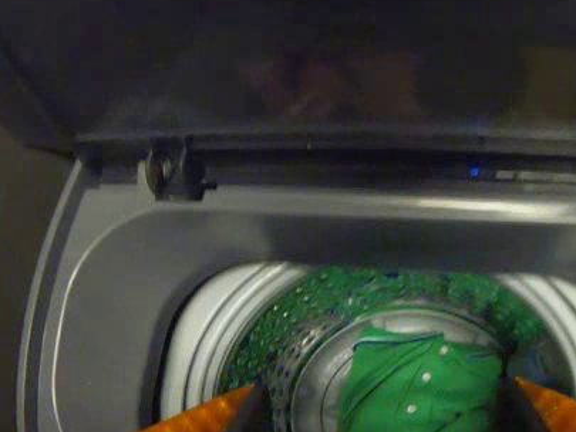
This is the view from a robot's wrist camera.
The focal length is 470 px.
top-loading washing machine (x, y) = (114, 309)
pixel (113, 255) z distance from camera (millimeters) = 237
